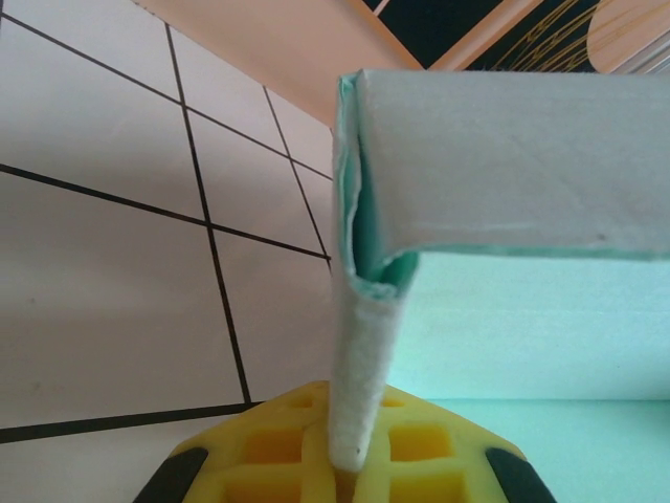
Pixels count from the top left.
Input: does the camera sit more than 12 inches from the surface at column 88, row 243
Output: No.
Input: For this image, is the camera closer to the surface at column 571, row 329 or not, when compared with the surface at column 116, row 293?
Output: Yes.
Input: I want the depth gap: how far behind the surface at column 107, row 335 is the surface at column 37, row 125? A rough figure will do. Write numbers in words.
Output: One inch.
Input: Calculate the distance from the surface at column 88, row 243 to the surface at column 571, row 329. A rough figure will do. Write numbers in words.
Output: Seven inches.
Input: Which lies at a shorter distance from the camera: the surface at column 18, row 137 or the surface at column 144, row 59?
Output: The surface at column 18, row 137.
